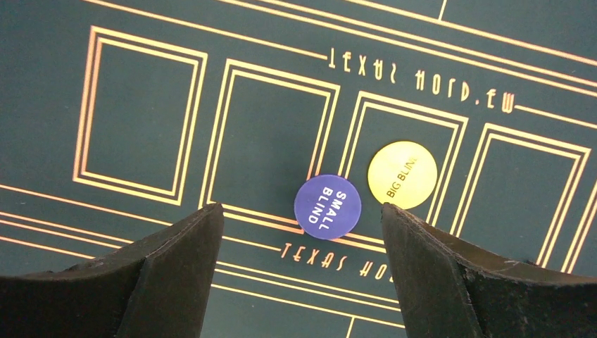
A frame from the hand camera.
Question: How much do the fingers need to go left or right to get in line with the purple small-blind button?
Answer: right 1.9 cm

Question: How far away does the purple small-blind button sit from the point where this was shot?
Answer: 21.6 cm

